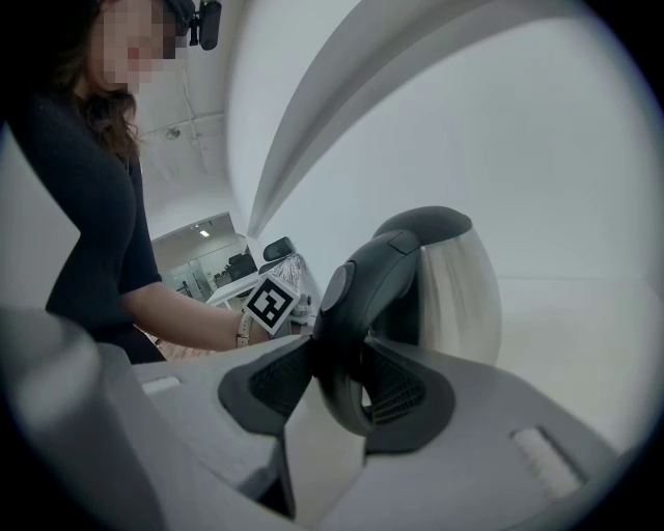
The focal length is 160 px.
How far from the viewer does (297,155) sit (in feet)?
2.436

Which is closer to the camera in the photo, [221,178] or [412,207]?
[412,207]

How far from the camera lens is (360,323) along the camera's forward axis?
0.276ft

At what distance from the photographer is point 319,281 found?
1173mm

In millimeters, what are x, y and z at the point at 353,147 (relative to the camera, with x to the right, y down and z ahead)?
(65, -409, 479)

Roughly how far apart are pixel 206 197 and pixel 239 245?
3.491m

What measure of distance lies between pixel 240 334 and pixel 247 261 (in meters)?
3.521

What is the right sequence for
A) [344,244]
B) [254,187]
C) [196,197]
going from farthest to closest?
[196,197] > [254,187] > [344,244]

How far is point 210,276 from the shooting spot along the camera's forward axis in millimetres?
4900

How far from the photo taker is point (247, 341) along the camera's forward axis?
20.2 cm

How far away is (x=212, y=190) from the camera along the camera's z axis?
242.1 centimetres

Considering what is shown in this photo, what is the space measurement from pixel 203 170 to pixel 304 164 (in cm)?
310.2

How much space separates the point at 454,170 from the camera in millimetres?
285

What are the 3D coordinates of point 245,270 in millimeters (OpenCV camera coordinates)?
(-1968, 157, 3160)

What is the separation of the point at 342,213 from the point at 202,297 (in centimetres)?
665.0

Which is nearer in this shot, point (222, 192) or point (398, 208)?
point (398, 208)

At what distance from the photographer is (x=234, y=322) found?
0.209m

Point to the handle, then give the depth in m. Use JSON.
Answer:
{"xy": [348, 343], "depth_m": 0.083}
